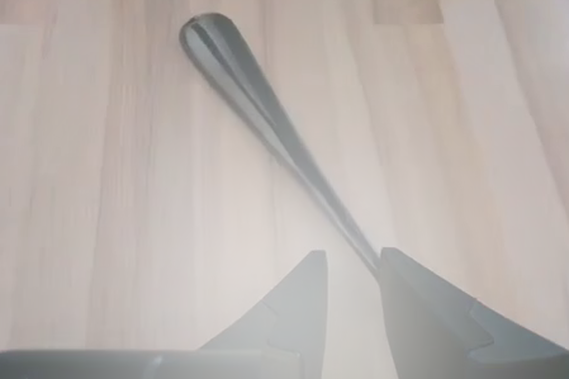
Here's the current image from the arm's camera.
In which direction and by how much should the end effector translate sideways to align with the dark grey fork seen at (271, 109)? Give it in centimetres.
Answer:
left by 2.5 cm
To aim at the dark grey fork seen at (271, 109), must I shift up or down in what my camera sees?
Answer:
up
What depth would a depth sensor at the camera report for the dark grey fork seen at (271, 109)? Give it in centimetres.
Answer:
12.9 cm
